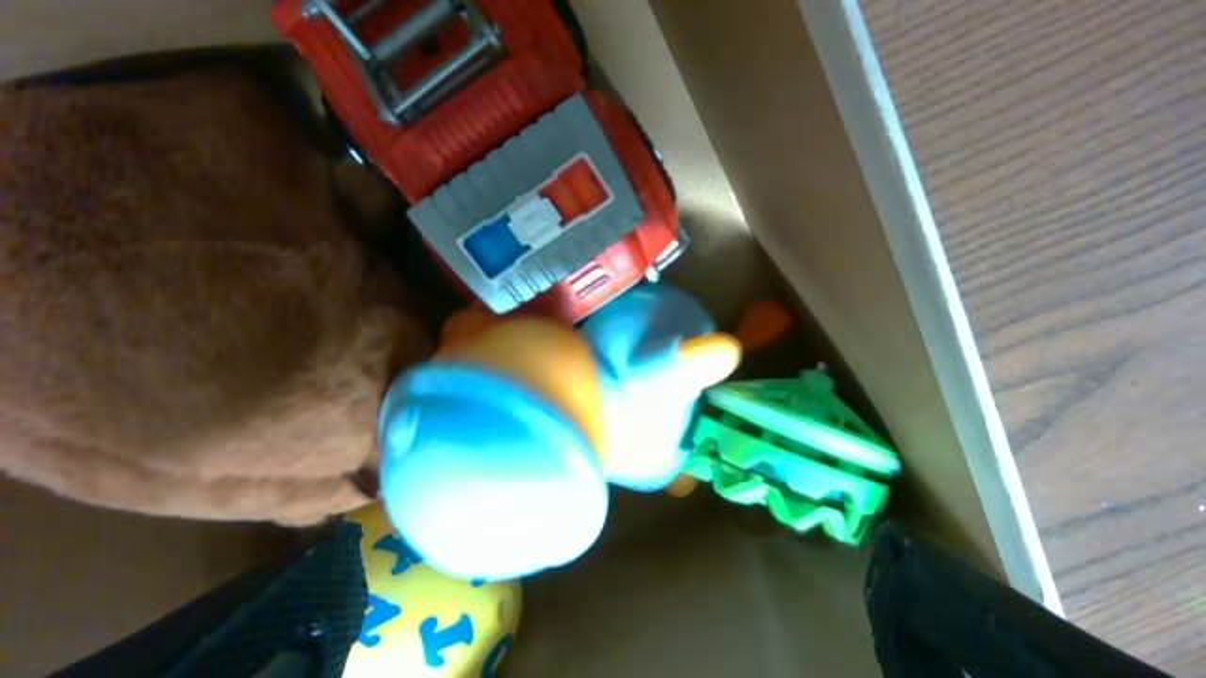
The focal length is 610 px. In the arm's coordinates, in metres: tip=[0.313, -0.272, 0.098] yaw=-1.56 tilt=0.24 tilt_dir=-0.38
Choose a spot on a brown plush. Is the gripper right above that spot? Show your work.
Brown plush: at (211, 330)
Where the gripper would land: (592, 487)
Error right in the picture ~ -0.069 m
Error up in the picture ~ 0.031 m
Picture right, in the arm's axes = (cos(yaw), sin(yaw)) = (cos(-1.56), sin(-1.56)) = (0.011, -1.000)
Picture up, in the arm's axes = (-sin(yaw), cos(yaw)) = (1.000, 0.011)
Move = error right * picture right + error up * picture up = -0.069 * (0.011, -1.000) + 0.031 * (1.000, 0.011) = (0.030, 0.069) m
Goal = tip + move = (0.313, -0.272) + (0.030, 0.069) = (0.343, -0.203) m
Length of the move = sqrt(0.030**2 + 0.069**2) = 0.075 m
Lined up (within 0.02 m)? 0.075 >= 0.02, so no
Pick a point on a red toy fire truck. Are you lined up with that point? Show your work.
Red toy fire truck: at (513, 151)
Where the gripper would land: (592, 487)
Error right in the picture ~ -0.014 m
Error up in the picture ~ 0.062 m
Picture right, in the arm's axes = (cos(yaw), sin(yaw)) = (cos(-1.56), sin(-1.56)) = (0.011, -1.000)
Picture up, in the arm's axes = (-sin(yaw), cos(yaw)) = (1.000, 0.011)
Move = error right * picture right + error up * picture up = -0.014 * (0.011, -1.000) + 0.062 * (1.000, 0.011) = (0.062, 0.015) m
Goal = tip + move = (0.313, -0.272) + (0.062, 0.015) = (0.375, -0.257) m
Length of the move = sqrt(0.062**2 + 0.015**2) = 0.064 m
Lined up (within 0.02 m)? 0.064 >= 0.02, so no
